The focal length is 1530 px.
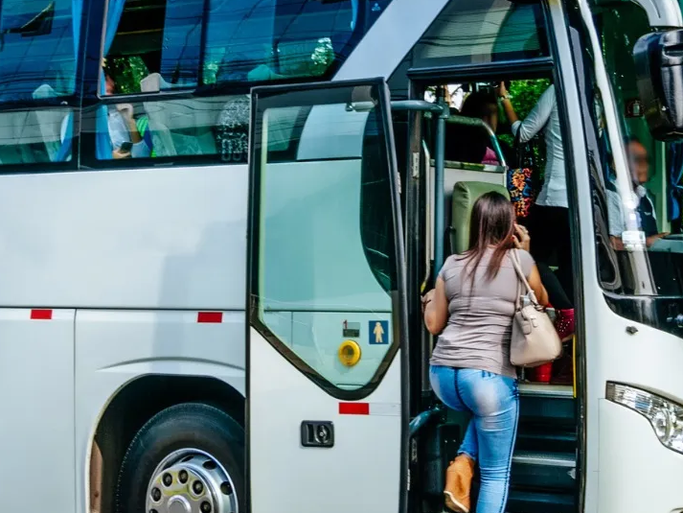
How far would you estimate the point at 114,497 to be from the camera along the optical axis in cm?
870

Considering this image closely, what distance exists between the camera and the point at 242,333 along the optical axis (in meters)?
7.98

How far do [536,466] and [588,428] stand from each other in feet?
2.39

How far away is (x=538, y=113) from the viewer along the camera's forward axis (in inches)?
294

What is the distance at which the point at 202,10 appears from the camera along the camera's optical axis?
838 centimetres

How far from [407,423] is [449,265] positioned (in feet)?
2.59

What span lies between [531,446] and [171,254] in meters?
2.18

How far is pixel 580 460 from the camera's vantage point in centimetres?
679

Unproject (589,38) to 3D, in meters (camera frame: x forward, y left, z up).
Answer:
(7.07, -1.14, 1.00)

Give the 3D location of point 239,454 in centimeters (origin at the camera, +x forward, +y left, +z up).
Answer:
(805, 54, -104)

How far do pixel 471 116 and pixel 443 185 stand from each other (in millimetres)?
527

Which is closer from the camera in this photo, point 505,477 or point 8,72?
point 505,477

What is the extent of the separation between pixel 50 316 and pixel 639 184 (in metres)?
3.56

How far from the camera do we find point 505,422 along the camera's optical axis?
7.19 metres

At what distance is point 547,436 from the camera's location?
24.8ft

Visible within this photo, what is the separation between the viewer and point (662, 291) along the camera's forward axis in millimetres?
6887

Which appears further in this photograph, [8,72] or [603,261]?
[8,72]

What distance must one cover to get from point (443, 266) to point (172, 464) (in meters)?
1.99

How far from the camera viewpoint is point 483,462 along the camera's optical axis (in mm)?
7189

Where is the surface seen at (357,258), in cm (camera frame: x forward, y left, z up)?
(748, -8, -1)
